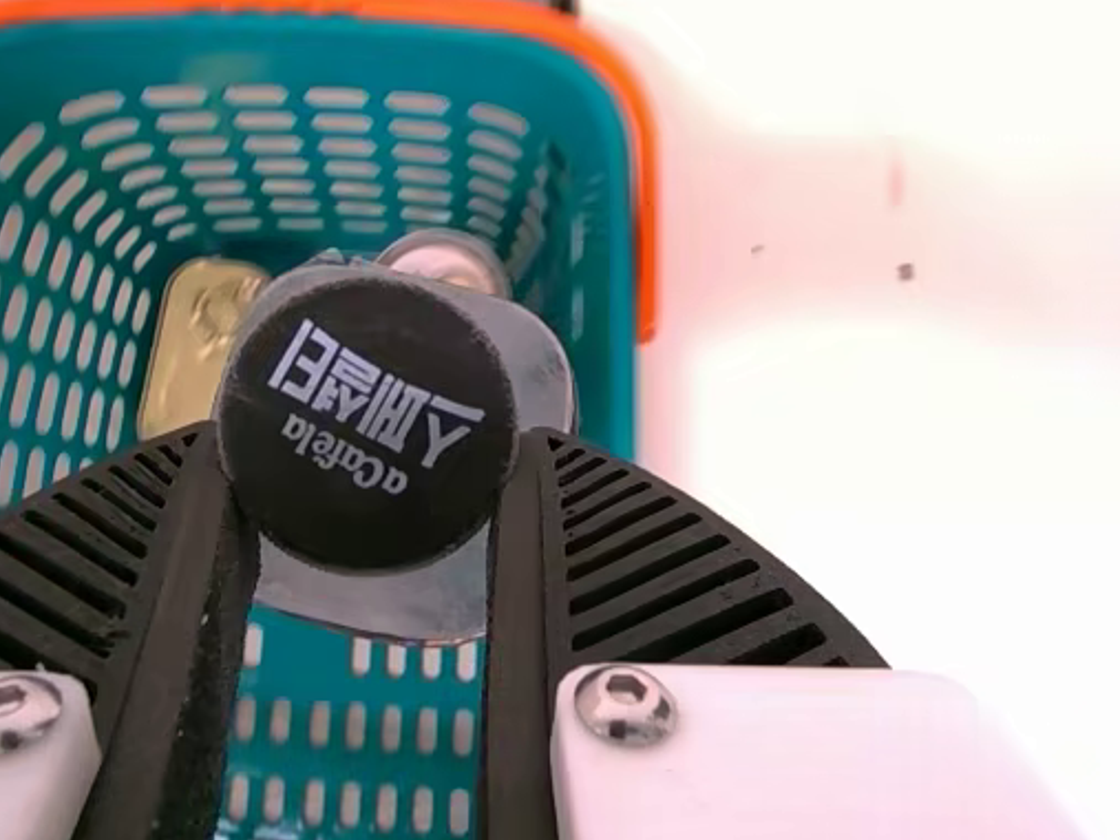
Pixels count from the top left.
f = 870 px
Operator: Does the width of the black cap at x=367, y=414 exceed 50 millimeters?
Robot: no
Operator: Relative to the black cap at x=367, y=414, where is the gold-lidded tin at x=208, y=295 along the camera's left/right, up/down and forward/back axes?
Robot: 104 millimeters to the left / 43 millimeters up / 324 millimeters forward
